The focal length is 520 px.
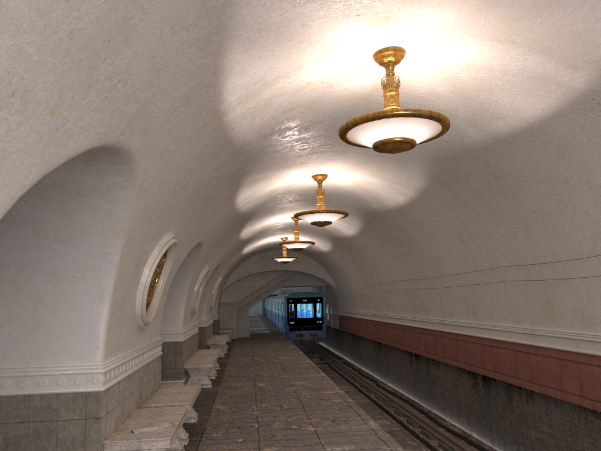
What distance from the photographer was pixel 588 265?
20.6 feet

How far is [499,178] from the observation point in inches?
271

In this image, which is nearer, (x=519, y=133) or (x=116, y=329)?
(x=116, y=329)

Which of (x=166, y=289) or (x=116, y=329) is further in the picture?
(x=166, y=289)

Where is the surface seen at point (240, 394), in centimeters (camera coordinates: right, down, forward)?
(-114, 320, 984)

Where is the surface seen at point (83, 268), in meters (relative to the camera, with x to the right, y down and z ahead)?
(-2.01, 0.40, 4.83)

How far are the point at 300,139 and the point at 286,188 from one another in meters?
3.18

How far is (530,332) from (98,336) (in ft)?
20.0

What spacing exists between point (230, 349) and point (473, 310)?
11.4 m

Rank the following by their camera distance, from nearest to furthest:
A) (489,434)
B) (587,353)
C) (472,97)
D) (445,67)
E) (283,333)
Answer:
(445,67) → (472,97) → (587,353) → (489,434) → (283,333)

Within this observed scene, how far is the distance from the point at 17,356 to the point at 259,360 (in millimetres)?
10944

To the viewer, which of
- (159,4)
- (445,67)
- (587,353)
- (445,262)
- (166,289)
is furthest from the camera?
(445,262)

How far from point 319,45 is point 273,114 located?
54.5 inches

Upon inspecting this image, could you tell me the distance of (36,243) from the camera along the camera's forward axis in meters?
4.68

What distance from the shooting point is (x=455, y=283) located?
10372 mm

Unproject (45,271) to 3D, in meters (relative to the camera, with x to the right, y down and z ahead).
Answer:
(-2.35, 0.42, 4.80)

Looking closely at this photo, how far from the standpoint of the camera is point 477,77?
514 centimetres

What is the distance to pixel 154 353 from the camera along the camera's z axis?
7.52 metres

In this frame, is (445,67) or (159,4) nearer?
(159,4)

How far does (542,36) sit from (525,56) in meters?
0.33

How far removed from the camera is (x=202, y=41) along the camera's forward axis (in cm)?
340

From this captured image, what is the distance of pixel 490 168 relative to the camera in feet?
22.4

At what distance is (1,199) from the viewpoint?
8.09ft
